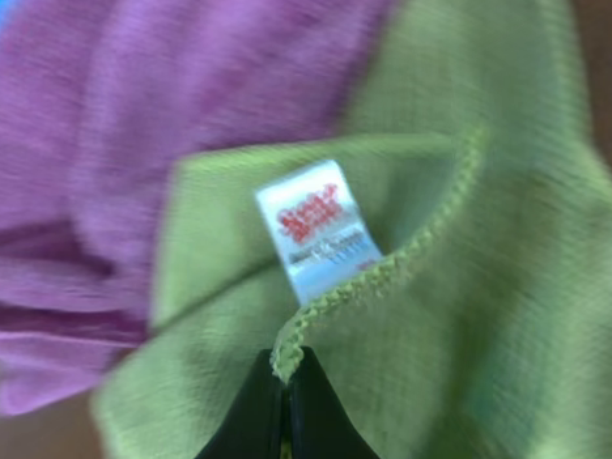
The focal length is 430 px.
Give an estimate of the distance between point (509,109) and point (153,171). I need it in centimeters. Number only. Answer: 10.5
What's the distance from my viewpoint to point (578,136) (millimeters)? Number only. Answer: 107
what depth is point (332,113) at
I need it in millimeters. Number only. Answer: 125
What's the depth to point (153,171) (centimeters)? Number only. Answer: 13.4
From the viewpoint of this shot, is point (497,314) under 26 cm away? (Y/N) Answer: Y.
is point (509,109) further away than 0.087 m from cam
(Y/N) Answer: Y.
